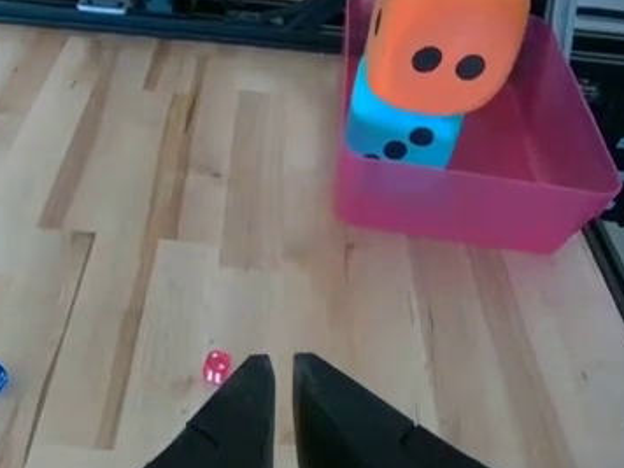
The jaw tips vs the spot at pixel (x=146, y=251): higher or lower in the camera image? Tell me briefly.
In the camera image, the jaw tips appear lower than the spot at pixel (x=146, y=251).
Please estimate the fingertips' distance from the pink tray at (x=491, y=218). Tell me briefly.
About 333 millimeters straight-line.
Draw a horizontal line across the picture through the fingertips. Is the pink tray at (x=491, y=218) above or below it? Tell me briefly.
In the picture, the pink tray at (x=491, y=218) is above the fingertips.
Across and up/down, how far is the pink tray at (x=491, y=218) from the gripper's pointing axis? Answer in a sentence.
It's 168 millimeters to the right and 41 millimeters down in the gripper's frame.
